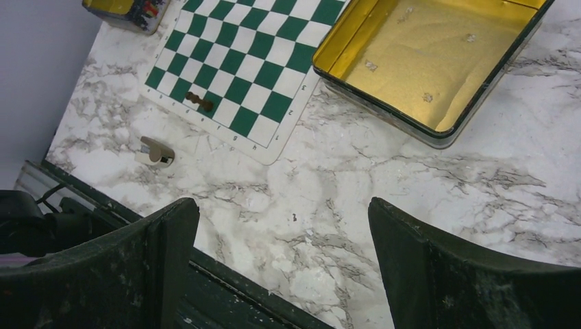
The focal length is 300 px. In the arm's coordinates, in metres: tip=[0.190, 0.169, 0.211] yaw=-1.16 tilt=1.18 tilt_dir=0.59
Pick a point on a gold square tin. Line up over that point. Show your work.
Gold square tin: pixel (414, 56)
Going straight down, the gripper lands at: (363, 227)
Gap right in the image ≈ 0.074 m
Gap up in the image ≈ 0.187 m
Image right, in the arm's axes = (cos(yaw), sin(yaw)) = (cos(-1.16), sin(-1.16)) = (0.399, -0.917)
Image up, in the arm's axes = (-sin(yaw), cos(yaw)) = (0.917, 0.399)
Move = gap right * image right + gap up * image up = 0.074 * (0.399, -0.917) + 0.187 * (0.917, 0.399) = (0.201, 0.007) m
Goal = tip + move = (0.190, 0.169) + (0.201, 0.007) = (0.391, 0.176) m
Length of the move = sqrt(0.201^2 + 0.007^2) = 0.201 m
Lined up to begin with (within 0.02 m)? 0.201 >= 0.02, so no
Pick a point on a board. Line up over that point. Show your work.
Board: pixel (238, 44)
Going straight down, the gripper lands at: (363, 227)
Gap right in the image ≈ -0.168 m
Gap up in the image ≈ 0.281 m
Image right, in the arm's axes = (cos(yaw), sin(yaw)) = (cos(-1.16), sin(-1.16)) = (0.399, -0.917)
Image up, in the arm's axes = (-sin(yaw), cos(yaw)) = (0.917, 0.399)
Move = gap right * image right + gap up * image up = -0.168 * (0.399, -0.917) + 0.281 * (0.917, 0.399) = (0.191, 0.266) m
Goal = tip + move = (0.190, 0.169) + (0.191, 0.266) = (0.381, 0.435) m
Length of the move = sqrt(0.191^2 + 0.266^2) = 0.327 m
Lined up to begin with (within 0.02 m)? 0.327 >= 0.02, so no
